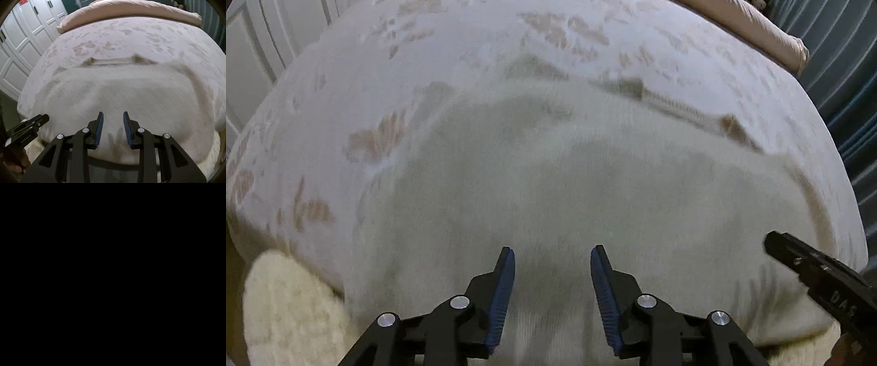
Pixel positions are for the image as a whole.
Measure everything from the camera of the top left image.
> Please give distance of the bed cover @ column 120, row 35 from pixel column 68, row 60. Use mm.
262mm
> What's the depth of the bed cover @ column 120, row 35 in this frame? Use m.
0.343m
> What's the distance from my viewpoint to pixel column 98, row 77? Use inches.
8.5in
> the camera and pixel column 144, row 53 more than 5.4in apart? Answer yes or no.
yes
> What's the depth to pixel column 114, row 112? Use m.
0.167m
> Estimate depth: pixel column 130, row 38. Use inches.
12.3in
